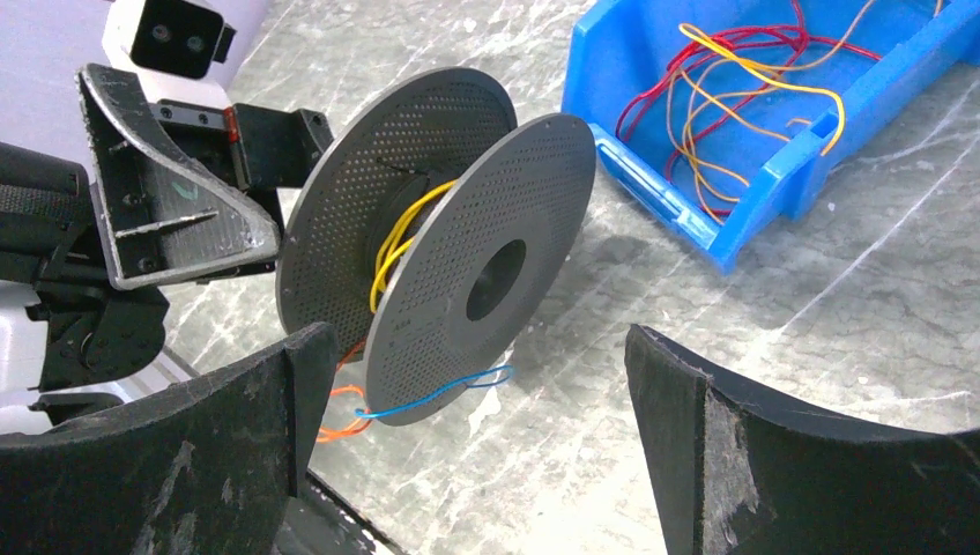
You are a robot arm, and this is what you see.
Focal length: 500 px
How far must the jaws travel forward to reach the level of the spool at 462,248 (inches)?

2.9

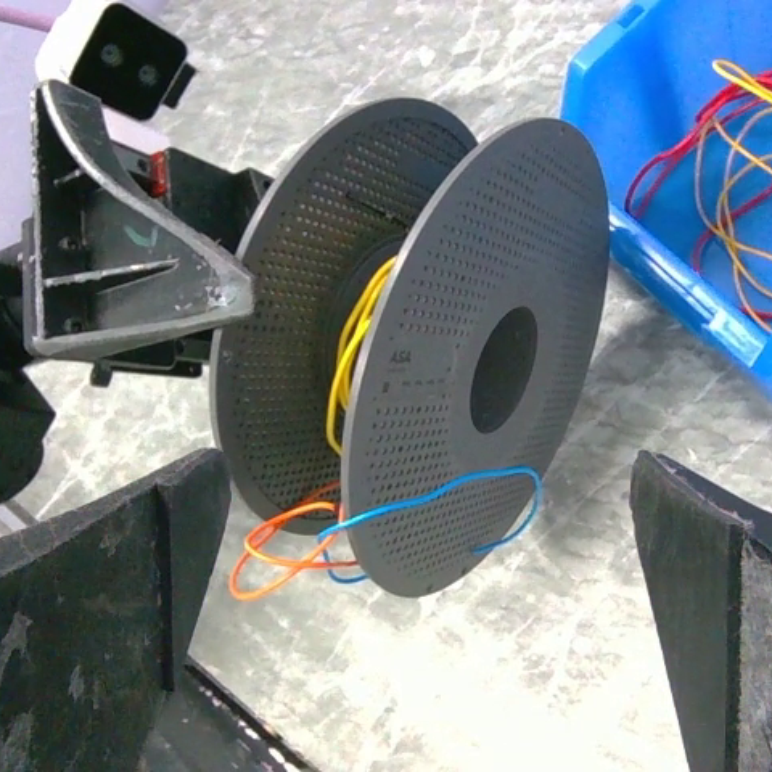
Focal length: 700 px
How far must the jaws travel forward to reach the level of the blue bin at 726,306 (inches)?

5.5

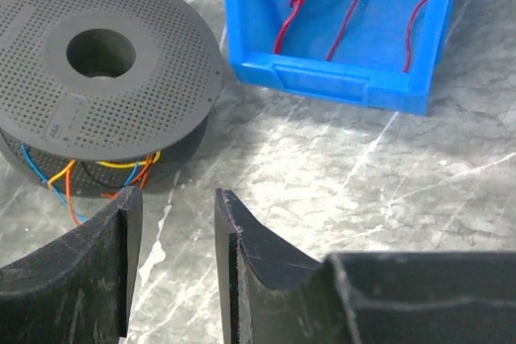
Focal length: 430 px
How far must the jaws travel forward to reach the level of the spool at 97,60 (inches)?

8.6

